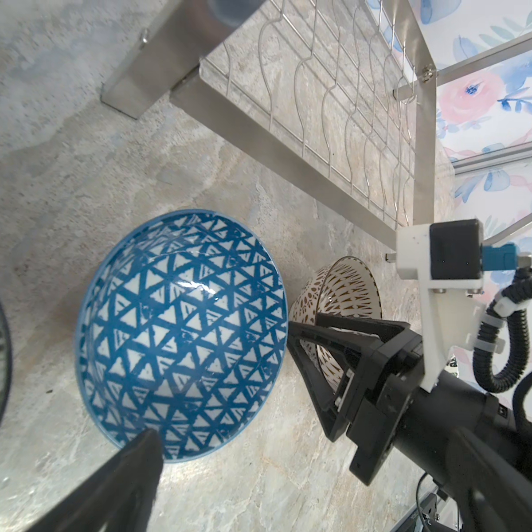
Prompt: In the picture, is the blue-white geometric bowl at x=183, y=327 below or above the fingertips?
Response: The blue-white geometric bowl at x=183, y=327 appears above the fingertips in the picture.

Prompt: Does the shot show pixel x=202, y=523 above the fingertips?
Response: No.

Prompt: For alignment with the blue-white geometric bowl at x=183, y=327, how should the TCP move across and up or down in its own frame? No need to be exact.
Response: It's 8 centimeters to the left and 3 centimeters down.

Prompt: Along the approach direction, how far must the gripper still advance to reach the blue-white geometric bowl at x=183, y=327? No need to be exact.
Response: The blue-white geometric bowl at x=183, y=327 is 10 centimeters ahead.

